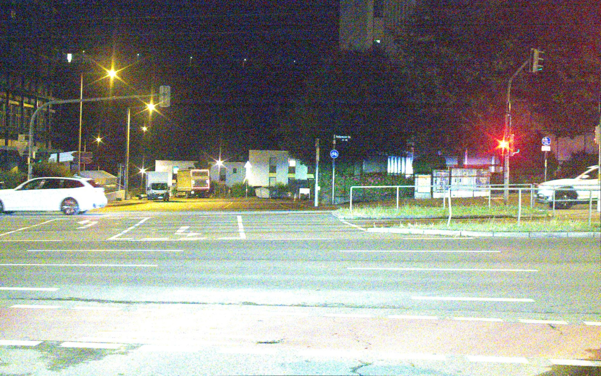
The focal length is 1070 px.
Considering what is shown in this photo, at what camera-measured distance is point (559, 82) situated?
5753 centimetres

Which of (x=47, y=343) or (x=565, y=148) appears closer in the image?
(x=47, y=343)

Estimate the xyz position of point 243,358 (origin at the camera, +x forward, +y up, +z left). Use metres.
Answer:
(8.99, -1.45, 0.46)

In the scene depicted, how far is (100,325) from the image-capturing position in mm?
10739

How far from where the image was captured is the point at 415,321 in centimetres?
1155

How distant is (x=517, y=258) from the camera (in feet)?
62.7

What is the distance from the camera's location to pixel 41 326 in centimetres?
1062

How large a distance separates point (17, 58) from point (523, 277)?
56.1 m

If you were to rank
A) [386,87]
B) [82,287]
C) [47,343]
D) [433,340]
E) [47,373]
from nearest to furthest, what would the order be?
[47,373]
[47,343]
[433,340]
[82,287]
[386,87]

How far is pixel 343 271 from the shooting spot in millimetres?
16731

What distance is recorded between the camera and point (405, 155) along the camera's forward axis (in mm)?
68111

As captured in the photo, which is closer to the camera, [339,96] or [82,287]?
[82,287]

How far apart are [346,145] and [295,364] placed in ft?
164

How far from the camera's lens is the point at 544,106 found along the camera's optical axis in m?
56.0

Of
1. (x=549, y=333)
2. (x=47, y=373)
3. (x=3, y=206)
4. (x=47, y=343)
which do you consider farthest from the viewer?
(x=3, y=206)

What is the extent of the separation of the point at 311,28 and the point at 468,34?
23.6 metres

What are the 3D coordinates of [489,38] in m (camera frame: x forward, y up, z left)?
(53.31, 7.19, -9.50)

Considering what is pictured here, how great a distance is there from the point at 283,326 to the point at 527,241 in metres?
12.6

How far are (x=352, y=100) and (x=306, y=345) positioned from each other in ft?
159

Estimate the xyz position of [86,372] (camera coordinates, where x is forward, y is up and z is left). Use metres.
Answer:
(8.27, -1.44, 1.64)

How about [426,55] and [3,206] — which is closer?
[3,206]

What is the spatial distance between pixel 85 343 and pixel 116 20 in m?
19.3

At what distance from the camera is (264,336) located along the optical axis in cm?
1025
